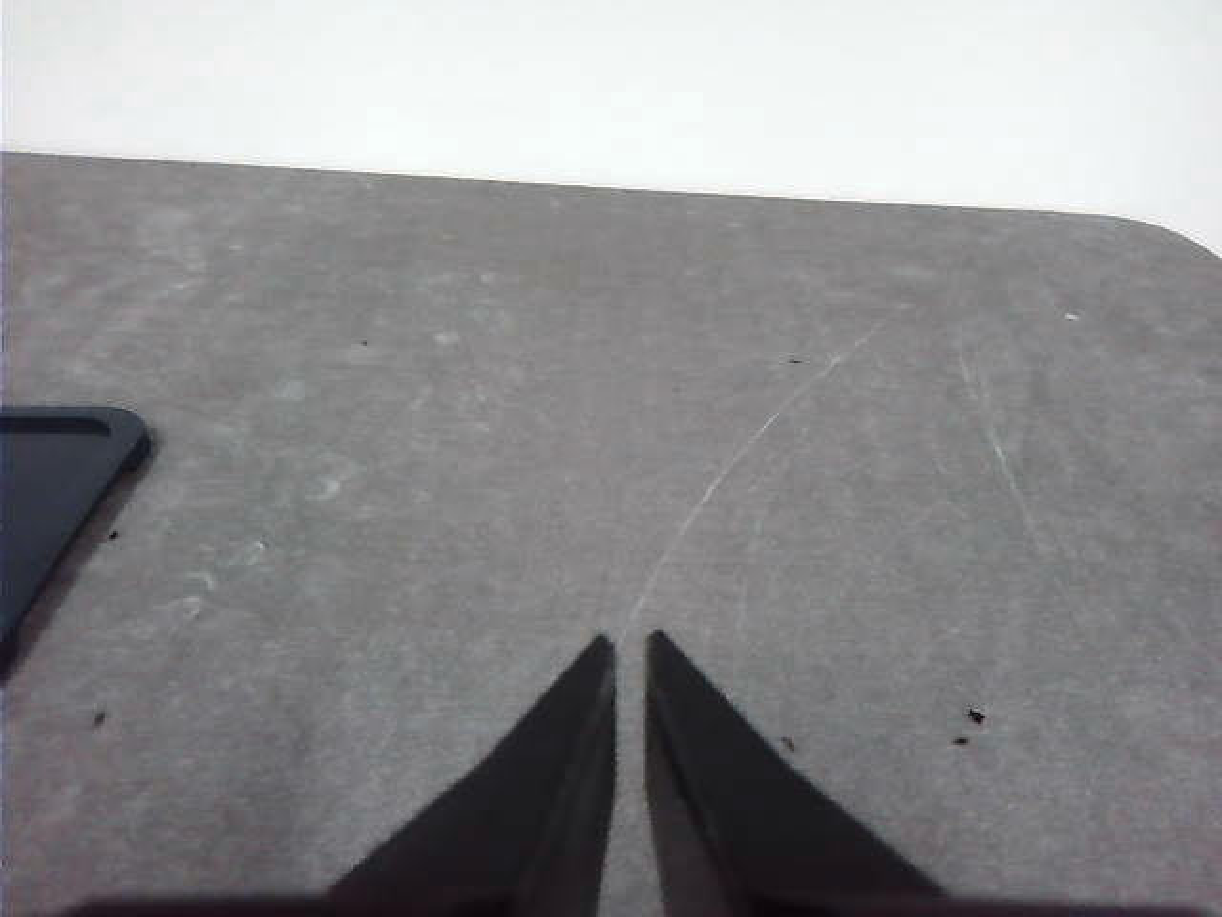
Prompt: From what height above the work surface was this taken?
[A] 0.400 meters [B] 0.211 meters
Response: B

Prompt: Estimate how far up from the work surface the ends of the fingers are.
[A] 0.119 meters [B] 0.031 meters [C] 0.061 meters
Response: A

